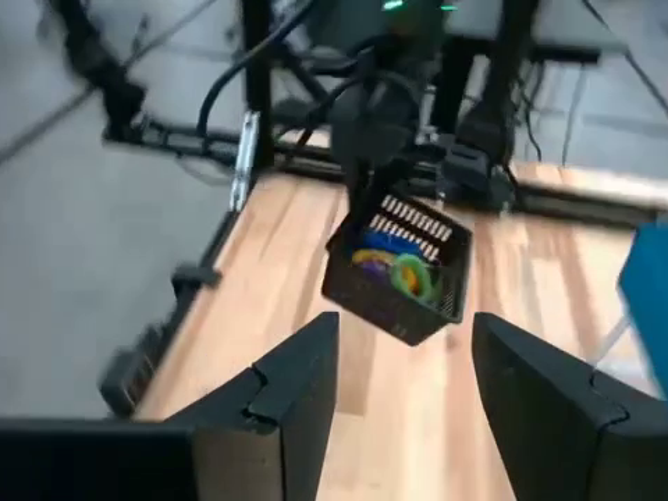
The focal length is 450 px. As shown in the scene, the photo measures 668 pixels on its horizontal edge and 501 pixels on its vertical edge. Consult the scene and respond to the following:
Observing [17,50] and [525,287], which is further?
[17,50]

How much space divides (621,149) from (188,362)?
10.150 feet

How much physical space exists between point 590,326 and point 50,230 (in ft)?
6.431

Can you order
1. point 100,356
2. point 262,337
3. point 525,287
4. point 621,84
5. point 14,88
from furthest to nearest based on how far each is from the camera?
point 621,84 → point 14,88 → point 100,356 → point 525,287 → point 262,337

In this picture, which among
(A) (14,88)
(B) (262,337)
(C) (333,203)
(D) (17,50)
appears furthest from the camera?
(D) (17,50)

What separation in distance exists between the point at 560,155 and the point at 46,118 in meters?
2.866

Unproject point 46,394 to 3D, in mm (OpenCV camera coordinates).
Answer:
(-843, 425, 1382)

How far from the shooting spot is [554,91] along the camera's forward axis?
3.243 m

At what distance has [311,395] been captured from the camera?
75 millimetres

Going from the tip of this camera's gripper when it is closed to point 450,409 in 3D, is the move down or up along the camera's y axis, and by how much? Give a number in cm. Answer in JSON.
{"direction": "down", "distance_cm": 16.0}

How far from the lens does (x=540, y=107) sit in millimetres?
3042

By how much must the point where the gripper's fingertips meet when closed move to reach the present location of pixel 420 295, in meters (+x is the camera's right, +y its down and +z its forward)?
(0.061, 0.022, 0.297)

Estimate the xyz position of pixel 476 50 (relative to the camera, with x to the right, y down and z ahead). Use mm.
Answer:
(330, -461, 1025)

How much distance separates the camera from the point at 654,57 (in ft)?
12.796

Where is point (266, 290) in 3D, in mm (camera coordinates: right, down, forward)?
(-88, 53, 607)

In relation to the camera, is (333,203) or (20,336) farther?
(20,336)

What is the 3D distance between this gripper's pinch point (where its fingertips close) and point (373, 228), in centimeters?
34.3

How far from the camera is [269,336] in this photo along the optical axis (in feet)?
1.829

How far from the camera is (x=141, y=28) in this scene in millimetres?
3394

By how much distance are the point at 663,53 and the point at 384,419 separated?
5053 millimetres

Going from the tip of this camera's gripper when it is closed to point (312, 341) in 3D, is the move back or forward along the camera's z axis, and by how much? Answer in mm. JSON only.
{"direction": "back", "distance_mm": 22}

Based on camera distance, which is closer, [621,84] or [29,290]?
[29,290]

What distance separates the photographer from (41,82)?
2.709m

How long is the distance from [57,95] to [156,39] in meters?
0.936

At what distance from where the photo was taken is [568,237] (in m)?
0.725

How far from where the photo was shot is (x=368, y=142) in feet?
1.091

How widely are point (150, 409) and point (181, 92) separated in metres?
2.618
